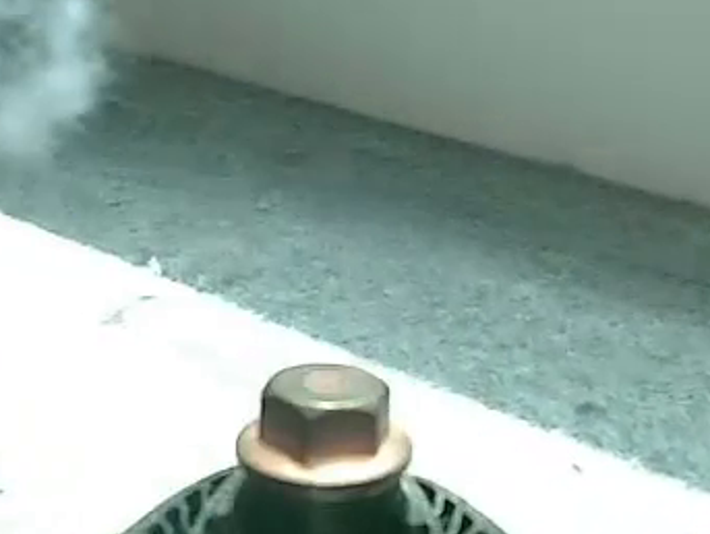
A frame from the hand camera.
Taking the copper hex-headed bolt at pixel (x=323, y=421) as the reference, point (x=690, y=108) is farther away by 13.3 inches.
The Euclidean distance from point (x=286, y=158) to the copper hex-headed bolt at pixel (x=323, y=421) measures 15.7 inches.
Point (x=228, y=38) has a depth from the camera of 22.9 inches.
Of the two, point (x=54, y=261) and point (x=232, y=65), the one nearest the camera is point (x=54, y=261).
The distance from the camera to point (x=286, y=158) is 19.6 inches.
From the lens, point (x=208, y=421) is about 12.8 inches away.
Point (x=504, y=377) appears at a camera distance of 13.7 inches.
